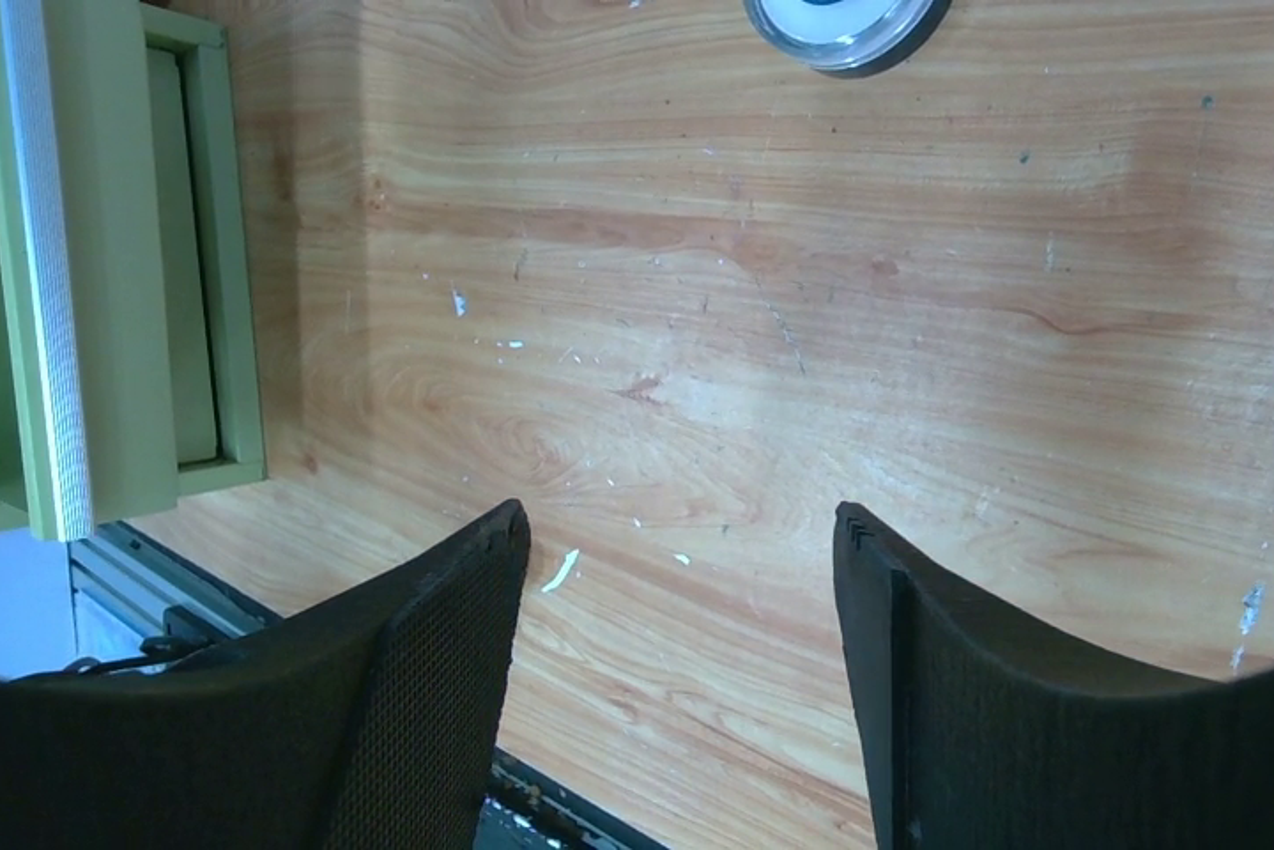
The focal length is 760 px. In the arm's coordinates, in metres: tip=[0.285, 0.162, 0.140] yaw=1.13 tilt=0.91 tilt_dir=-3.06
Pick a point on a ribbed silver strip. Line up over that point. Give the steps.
Ribbed silver strip: at (29, 43)
Going straight down, the gripper lands at: (901, 443)
Offset right in the picture ≈ -0.311 m
Offset up in the picture ≈ 0.151 m
Picture right, in the arm's axes = (cos(yaw), sin(yaw)) = (cos(1.13), sin(1.13)) = (0.427, 0.904)
Picture up, in the arm's axes = (-sin(yaw), cos(yaw)) = (-0.904, 0.427)
Move = offset right × picture right + offset up × picture up = -0.311 × (0.427, 0.904) + 0.151 × (-0.904, 0.427) = (-0.269, -0.217) m
Goal = tip + move = (0.285, 0.162) + (-0.269, -0.217) = (0.016, -0.055) m
Length of the move = √((-0.269)² + (-0.217)²) = 0.346 m
Lined up to begin with (within 0.02 m)? 0.346 ≥ 0.02, so no
